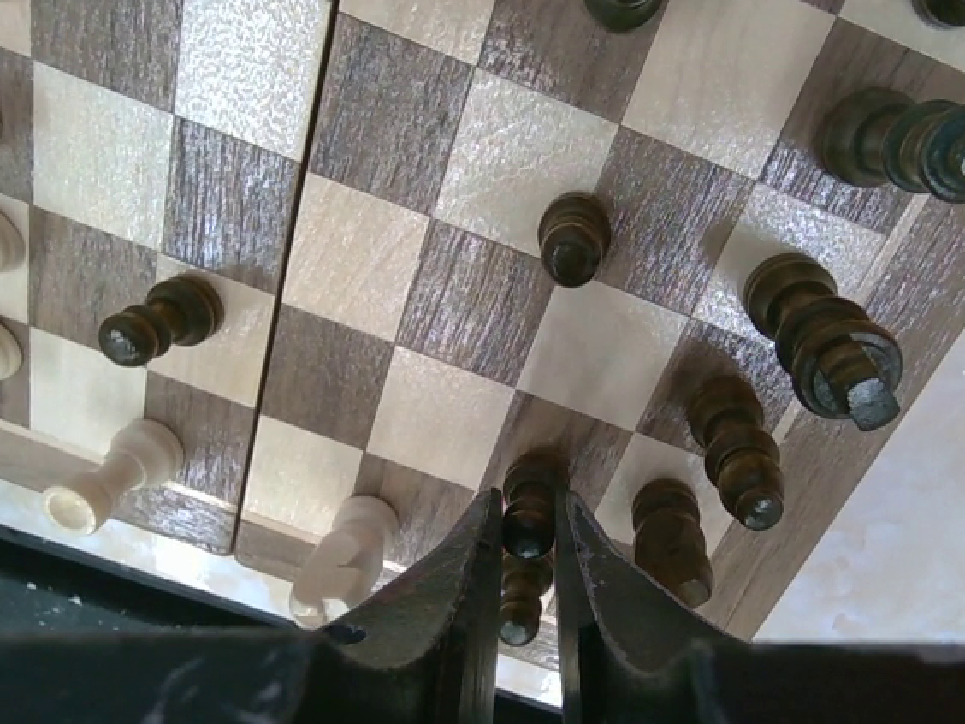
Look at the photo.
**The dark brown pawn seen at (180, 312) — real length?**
28mm

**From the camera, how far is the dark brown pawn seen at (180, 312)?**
144mm

